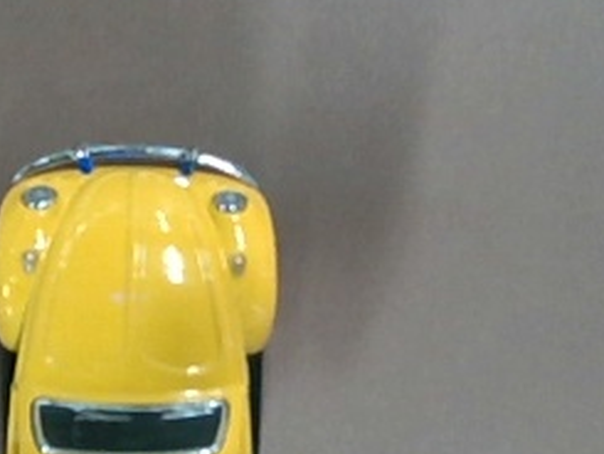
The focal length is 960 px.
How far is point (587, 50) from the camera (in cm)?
17.1
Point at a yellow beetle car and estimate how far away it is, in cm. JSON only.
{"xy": [134, 250], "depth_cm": 14.7}
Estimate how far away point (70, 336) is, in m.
0.145
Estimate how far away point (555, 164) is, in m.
0.172
